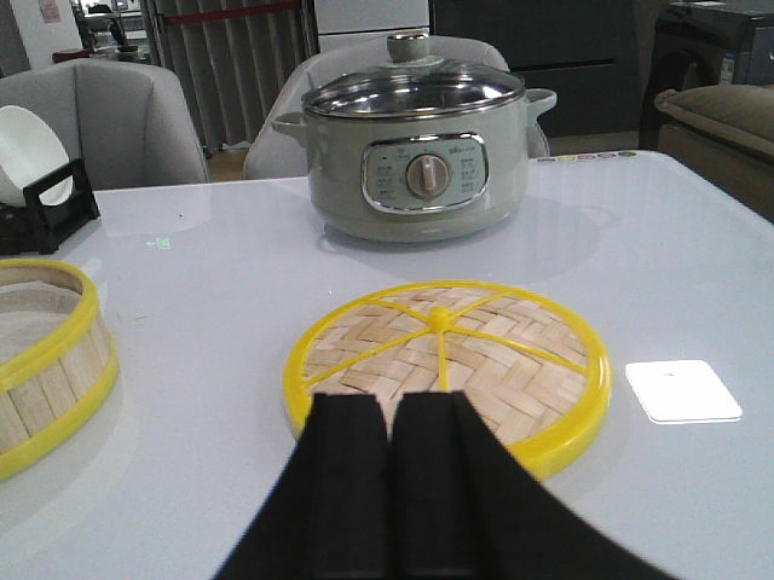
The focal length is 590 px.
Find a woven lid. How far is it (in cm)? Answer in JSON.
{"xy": [530, 365], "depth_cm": 37.5}
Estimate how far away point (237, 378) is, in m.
0.44
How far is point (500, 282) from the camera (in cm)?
54.1
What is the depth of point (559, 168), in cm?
82.0
